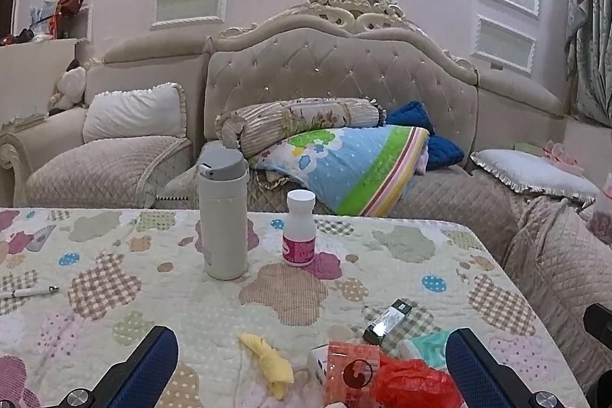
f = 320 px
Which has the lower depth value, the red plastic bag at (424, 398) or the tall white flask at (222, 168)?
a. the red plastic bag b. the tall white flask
a
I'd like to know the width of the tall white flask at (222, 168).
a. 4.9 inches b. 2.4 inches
b
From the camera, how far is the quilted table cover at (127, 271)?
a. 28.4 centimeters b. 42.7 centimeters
b
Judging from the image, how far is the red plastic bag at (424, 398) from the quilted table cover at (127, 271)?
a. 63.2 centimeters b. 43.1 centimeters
b
